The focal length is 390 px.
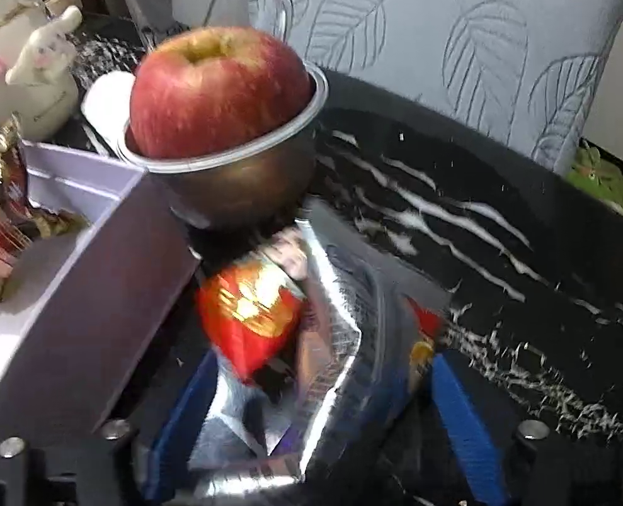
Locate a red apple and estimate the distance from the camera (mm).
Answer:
(216, 102), 124 mm

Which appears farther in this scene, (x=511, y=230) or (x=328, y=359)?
(x=511, y=230)

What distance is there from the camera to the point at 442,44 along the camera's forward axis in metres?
0.292

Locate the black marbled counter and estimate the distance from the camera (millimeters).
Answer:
[543,265], 155 millimeters

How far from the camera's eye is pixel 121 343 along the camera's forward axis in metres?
0.135

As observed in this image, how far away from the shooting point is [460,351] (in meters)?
0.137

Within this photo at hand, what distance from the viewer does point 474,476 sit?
0.236ft

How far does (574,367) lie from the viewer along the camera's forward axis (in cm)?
12.5

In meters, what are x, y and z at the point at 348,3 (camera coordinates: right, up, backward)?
(0.036, 0.250, -0.329)

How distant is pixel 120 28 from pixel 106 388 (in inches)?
21.08

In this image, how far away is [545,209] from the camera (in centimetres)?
17.5

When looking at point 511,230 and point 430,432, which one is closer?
point 430,432

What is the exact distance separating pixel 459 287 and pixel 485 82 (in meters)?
0.222

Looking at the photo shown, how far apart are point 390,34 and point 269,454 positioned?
350 millimetres

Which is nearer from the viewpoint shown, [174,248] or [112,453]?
[112,453]

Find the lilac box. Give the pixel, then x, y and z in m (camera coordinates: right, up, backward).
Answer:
[84,265], at (-0.075, -0.004, -0.111)

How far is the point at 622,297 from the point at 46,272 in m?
0.295

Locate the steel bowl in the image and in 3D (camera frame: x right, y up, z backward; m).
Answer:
(235, 184), at (-0.029, 0.026, -0.146)

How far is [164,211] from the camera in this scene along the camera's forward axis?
144 mm

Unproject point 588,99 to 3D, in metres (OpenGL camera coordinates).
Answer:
(0.222, 0.123, -0.234)

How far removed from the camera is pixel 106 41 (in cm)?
41.8
